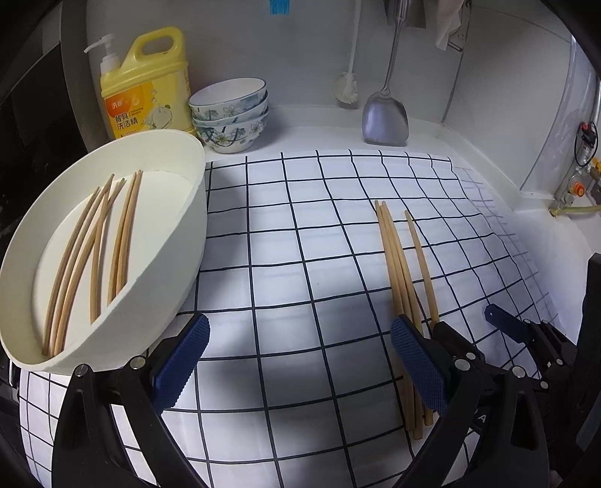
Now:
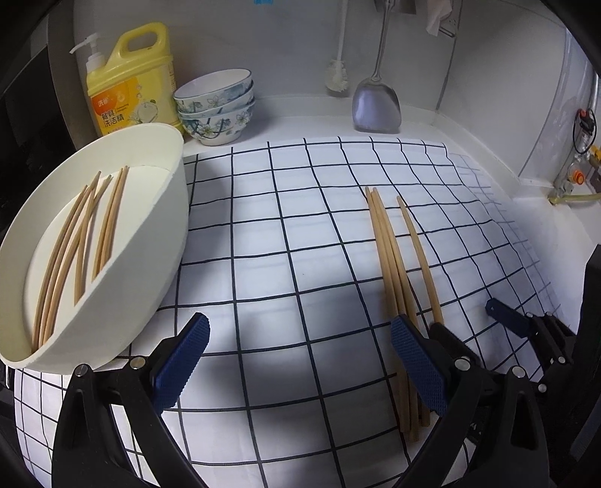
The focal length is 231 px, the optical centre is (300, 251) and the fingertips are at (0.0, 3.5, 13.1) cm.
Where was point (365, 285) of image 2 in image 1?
[375, 295]
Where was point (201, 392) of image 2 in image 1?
[219, 394]
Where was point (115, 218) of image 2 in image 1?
[131, 221]
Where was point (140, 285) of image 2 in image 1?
[165, 291]
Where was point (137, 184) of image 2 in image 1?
[152, 188]
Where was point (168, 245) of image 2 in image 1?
[191, 252]
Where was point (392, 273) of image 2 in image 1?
[400, 283]
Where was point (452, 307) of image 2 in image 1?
[454, 316]
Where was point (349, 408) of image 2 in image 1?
[358, 409]
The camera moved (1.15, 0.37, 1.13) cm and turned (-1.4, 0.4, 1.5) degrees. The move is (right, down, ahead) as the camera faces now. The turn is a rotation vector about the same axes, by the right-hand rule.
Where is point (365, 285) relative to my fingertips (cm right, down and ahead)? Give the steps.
Same point in image 1: (375, 295)
Lens distortion: small
Without the rotation = (375, 295) rotated by (1.4, -0.4, -1.5) degrees = (374, 287)
Disparity in x = 374 - 365 = 9 px, too small to triangulate
Estimated depth ≈ 17.6 cm
Right of the camera ≈ 5.1 cm
Down from the camera ≈ 2.7 cm
From the fingertips = (right, down, depth) - fingertips = (5.1, 2.7, 17.6) - (0.0, 3.5, 13.1) = (5.1, -0.8, 4.5) cm
Between the fingers? no
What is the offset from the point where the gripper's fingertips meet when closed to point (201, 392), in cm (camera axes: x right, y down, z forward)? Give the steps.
Same point in image 1: (219, 394)
Lens distortion: too large to triangulate
Estimated depth ≈ 12.0 cm
Right of the camera ≈ -6.5 cm
Down from the camera ≈ 9.3 cm
From the fingertips = (right, down, depth) - fingertips = (-6.5, 9.3, 12.0) - (0.0, 3.5, 13.1) = (-6.5, 5.8, -1.1) cm
Between the fingers? no
